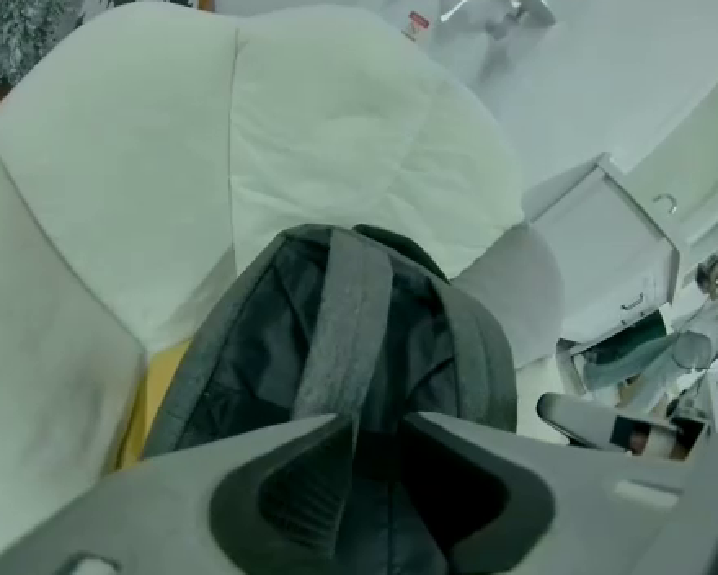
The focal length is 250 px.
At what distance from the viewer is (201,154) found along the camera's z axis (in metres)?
0.20

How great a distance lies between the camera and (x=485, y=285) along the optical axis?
352mm

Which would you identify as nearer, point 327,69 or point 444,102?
point 327,69

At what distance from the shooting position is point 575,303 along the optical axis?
772 mm

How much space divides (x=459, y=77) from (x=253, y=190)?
40.2 centimetres

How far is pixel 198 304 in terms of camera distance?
25.2cm

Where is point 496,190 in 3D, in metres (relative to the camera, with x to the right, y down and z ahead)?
(0.196, -0.142, 0.311)

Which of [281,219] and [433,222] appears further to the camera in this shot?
[433,222]

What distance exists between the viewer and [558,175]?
2.552ft

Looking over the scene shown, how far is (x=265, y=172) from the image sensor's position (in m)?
0.24

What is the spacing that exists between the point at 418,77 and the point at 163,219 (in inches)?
12.45

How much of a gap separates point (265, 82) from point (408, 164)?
0.599 ft

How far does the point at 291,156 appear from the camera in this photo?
23.9 cm

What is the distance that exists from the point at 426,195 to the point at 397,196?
0.126ft

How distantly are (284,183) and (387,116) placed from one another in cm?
13.7

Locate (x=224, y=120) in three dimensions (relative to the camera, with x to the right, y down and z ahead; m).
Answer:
(-0.136, -0.167, 0.206)

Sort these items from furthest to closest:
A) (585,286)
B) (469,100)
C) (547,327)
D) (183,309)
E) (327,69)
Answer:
(585,286) > (547,327) > (469,100) > (183,309) > (327,69)

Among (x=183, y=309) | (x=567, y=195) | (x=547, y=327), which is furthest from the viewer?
(x=567, y=195)

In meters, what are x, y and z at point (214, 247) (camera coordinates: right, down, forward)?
(-0.159, -0.044, 0.252)

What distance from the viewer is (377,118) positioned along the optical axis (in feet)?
0.80

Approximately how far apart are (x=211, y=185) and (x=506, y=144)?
0.40m

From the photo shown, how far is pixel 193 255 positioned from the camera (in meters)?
0.23

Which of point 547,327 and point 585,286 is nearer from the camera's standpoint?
point 547,327
